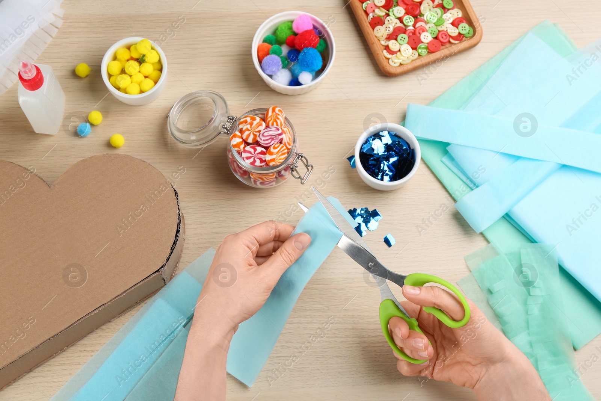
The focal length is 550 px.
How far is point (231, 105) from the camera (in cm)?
62.8
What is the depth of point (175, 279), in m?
0.578
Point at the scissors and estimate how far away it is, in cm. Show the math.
Pixel: (384, 275)
Endpoints: (313, 187), (450, 327)
Span in pixels = √((450 - 313)² + (327 - 187)²) = 196 px
True span ≈ 18.8 cm
Depth = focal length · true span / span in pixels = 550 · 18.8 / 196 = 52.8 cm
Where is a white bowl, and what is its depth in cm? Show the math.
Pixel: (270, 31)
Endpoints: (267, 18), (318, 84)
Span in pixels = √((318 - 267)² + (84 - 18)²) = 83 px
True span ≈ 9.1 cm
Depth = focal length · true span / span in pixels = 550 · 9.1 / 83 = 60.3 cm
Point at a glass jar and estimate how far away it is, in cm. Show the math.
Pixel: (218, 123)
Endpoints: (173, 105), (306, 181)
Span in pixels = √((306 - 173)² + (181 - 105)²) = 153 px
True span ≈ 16.5 cm
Depth = focal length · true span / span in pixels = 550 · 16.5 / 153 = 59.3 cm
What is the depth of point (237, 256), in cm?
52.3
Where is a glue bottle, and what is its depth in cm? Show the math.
Pixel: (41, 97)
Endpoints: (28, 61), (52, 134)
Span in pixels = √((52 - 28)² + (134 - 61)²) = 77 px
True span ≈ 8.2 cm
Depth = focal length · true span / span in pixels = 550 · 8.2 / 77 = 58.6 cm
